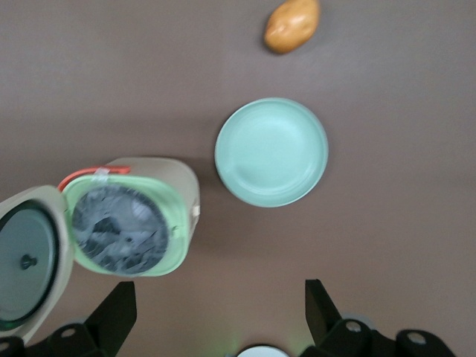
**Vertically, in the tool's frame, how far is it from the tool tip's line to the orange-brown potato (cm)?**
Estimate: 24.8 cm up.

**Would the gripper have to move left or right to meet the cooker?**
Hmm, left.

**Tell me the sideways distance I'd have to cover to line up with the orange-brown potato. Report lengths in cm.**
Roughly 8.7 cm right.

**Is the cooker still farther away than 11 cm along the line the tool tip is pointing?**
yes

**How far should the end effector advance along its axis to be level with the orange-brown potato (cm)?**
Estimated 30.9 cm.

